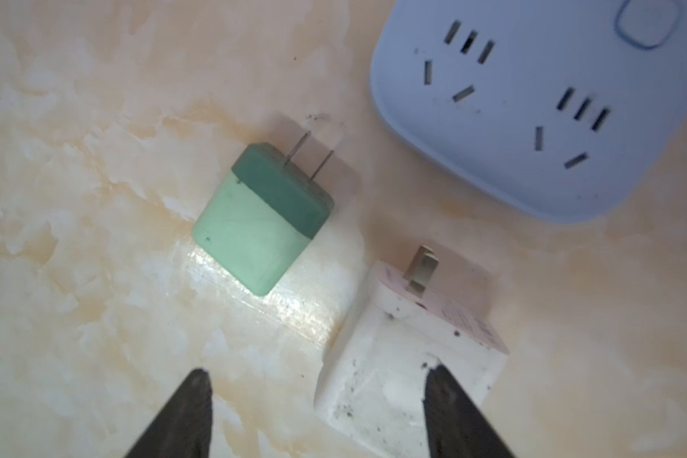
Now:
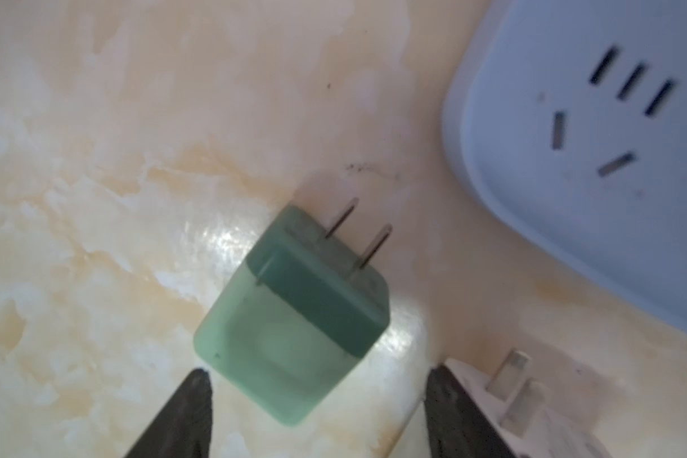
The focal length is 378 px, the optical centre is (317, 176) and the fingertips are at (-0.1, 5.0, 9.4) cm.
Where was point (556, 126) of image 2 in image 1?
[426, 70]
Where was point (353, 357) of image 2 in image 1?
[305, 237]
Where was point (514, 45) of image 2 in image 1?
[400, 20]
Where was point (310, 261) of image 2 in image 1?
[274, 167]
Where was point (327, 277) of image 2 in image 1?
[286, 178]
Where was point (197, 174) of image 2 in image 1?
[199, 122]
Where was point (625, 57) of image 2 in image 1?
[464, 27]
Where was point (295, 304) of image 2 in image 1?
[264, 196]
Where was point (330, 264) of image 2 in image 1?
[289, 172]
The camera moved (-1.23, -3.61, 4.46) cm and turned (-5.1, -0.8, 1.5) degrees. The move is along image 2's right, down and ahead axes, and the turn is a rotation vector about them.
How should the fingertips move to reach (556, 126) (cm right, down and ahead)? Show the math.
Same point in image 1: (426, 70)
Lens distortion: small
With the camera's turn undone = (426, 70) rotated by (5.1, 0.8, -1.5) degrees = (432, 29)
Disparity in x = 432 − 556 = -124 px
Pixels from centre = 432 − 317 = 115 px
Depth = (focal length × move right − pixels from centre × move ahead) ÷ disparity = (378 × (-1.23) − 115 × 4.46) ÷ (-124) = (-464.94 − 512.9) ÷ (-124) = -977.84 ÷ (-124) = 7.9 cm
Right of the camera = (x − centre x) × depth ÷ focal length = (556 − 317) × 7.9 ÷ 378 = 5.0 cm
Down from the camera = (y − centre y) × depth ÷ focal length = (126 − 176) × 7.9 ÷ 378 = -1.0 cm
From the fingertips = (right, down, depth) − fingertips = (5.0, -1.0, 7.9) − (-0.1, 5.0, 9.4) = (5.1, -6.0, -1.5) cm
Between the fingers? no
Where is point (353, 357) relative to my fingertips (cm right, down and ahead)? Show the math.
Same point in image 1: (305, 237)
Lens distortion: small
With the camera's turn undone = (305, 237) rotated by (5.1, 0.8, -1.5) degrees = (312, 203)
Disparity in y = 203 − 357 = -154 px
Pixels from centre = 203 − 176 = 27 px
Depth = (focal length × move down − pixels from centre × move ahead) ÷ disparity = (378 × (-3.61) − 27 × 4.46) ÷ (-154) = (-1364.58 − 120.42) ÷ (-154) = -1485 ÷ (-154) = 9.6 cm
Right of the camera ≈ 0.9 cm
Down from the camera ≈ 4.3 cm
From the fingertips = (right, down, depth) − fingertips = (0.9, 4.3, 9.6) − (-0.1, 5.0, 9.4) = (1.0, -0.7, 0.2) cm
Between the fingers? yes
